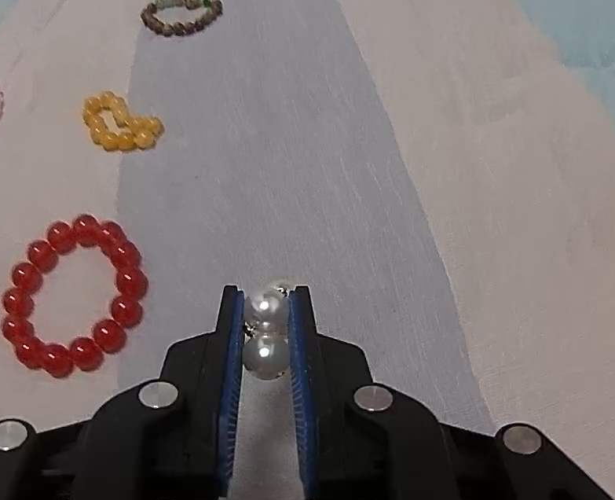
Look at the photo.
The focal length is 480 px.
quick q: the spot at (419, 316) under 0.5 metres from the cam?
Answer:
Yes
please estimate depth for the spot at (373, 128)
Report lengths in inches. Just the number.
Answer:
10.2
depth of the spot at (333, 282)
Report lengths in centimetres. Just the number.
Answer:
21.2
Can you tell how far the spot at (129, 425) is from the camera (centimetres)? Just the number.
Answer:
6.9
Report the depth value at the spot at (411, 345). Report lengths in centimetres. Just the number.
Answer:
19.6
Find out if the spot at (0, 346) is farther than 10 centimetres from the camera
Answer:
Yes
